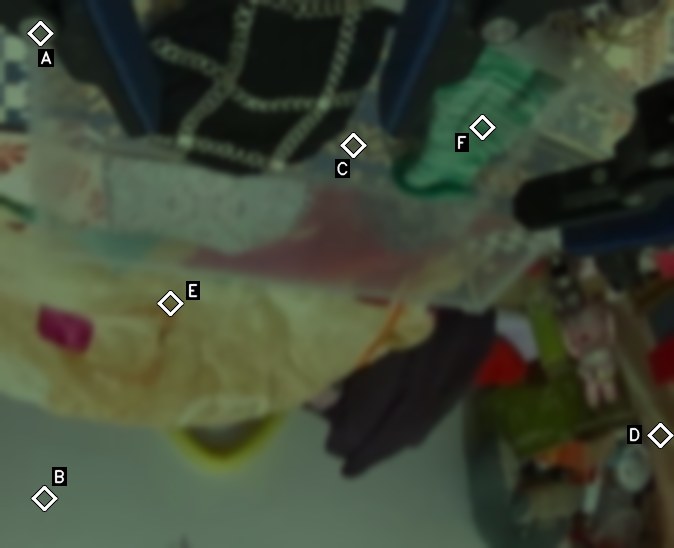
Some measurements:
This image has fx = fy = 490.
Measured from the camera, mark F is 24.3 cm away.
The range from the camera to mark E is 61.8 cm.
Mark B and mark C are 141.8 cm apart.
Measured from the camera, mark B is 114.5 cm away.
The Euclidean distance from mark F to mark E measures 49.0 cm.
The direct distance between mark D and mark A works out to 195.8 cm.
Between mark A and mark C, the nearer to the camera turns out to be mark A.
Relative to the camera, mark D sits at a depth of 144.2 cm.
